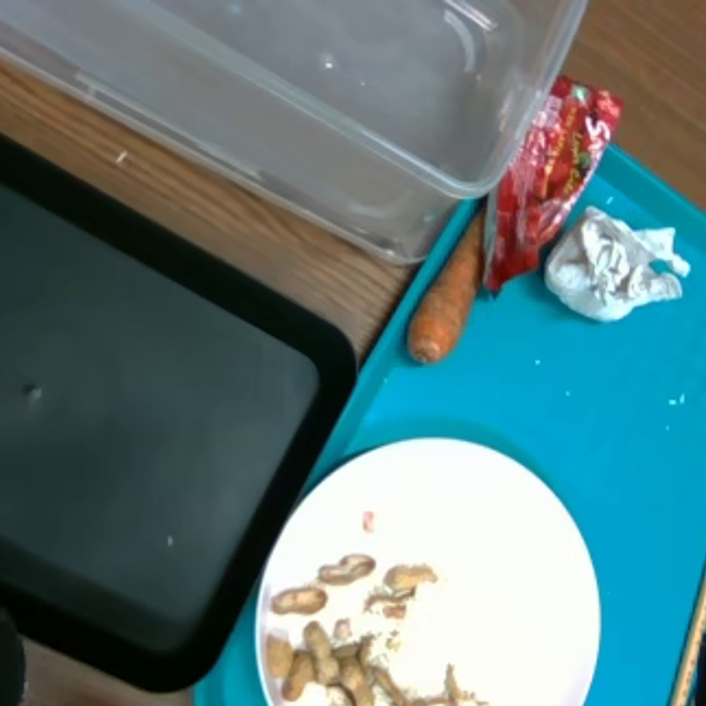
- Would a sideways shift to the camera's left take the gripper toward or away from the snack wrapper at (606, 280)?
- Away from.
- If the teal tray at (606, 403) were pushed to the right in the image, would it end up nearer the photo's centre?
- No.
